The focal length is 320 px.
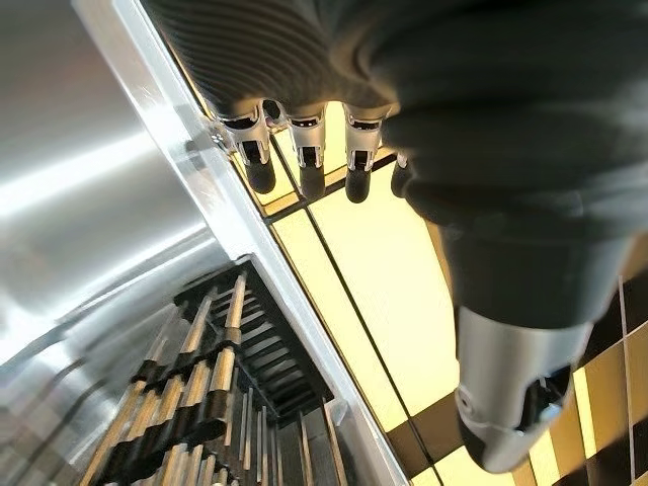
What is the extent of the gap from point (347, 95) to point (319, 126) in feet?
0.200

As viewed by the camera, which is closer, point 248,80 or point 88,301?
point 248,80

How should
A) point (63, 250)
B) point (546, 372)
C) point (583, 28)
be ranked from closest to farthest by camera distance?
point (583, 28)
point (546, 372)
point (63, 250)

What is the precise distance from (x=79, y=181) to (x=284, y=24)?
290 millimetres

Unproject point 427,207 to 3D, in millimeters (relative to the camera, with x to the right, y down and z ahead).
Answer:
(19, -11, 63)

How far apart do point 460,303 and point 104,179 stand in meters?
0.314

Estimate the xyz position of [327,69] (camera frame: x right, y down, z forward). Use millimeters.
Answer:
(-1, -47, 77)

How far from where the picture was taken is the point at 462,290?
0.224 ft

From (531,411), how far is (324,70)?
3.70 inches

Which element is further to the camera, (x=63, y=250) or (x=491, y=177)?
(x=63, y=250)

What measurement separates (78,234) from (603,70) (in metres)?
0.354

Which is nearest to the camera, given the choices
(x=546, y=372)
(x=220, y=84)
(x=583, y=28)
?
(x=583, y=28)

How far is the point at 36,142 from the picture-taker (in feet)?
0.825

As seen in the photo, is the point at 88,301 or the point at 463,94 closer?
the point at 463,94

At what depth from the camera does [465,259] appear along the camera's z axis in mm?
64

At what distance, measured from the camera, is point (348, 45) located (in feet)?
0.188

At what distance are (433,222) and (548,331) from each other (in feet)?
0.099

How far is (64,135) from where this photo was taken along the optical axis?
256mm

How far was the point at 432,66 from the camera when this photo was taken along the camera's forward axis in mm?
50

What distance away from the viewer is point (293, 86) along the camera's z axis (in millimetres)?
85

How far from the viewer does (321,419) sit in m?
0.405

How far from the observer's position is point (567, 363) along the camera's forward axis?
6.6 centimetres

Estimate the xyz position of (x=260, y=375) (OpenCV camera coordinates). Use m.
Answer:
(-0.086, 0.140, 0.389)
